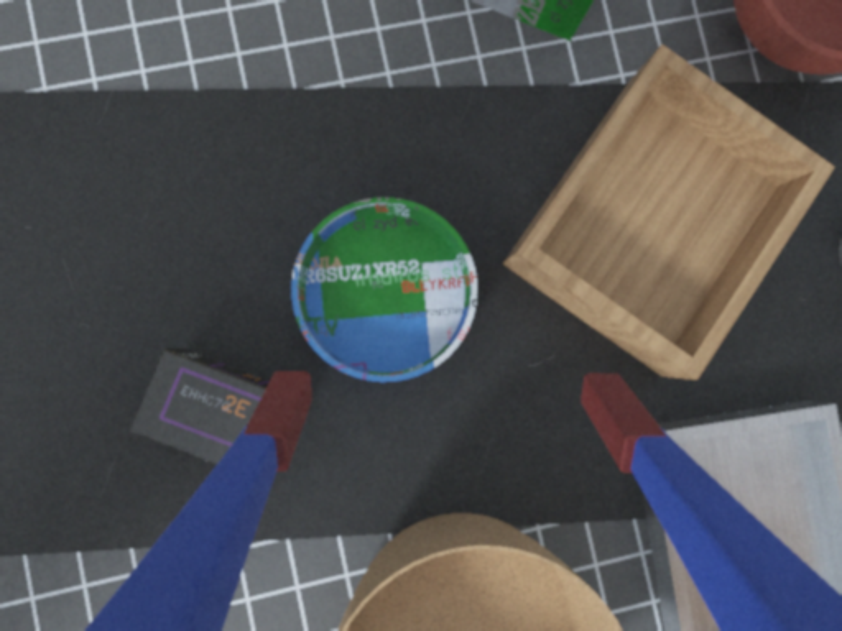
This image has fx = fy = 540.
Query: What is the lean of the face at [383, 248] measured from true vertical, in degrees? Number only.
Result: 90
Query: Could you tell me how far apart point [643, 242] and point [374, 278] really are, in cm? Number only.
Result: 13.2
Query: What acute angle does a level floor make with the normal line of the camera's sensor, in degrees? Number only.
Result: 85
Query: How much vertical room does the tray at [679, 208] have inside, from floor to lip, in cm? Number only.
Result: 2.4
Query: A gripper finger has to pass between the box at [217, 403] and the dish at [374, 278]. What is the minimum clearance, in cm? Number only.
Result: 2.1
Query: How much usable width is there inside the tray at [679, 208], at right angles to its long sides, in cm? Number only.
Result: 8.3
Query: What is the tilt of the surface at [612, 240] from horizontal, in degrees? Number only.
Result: 0
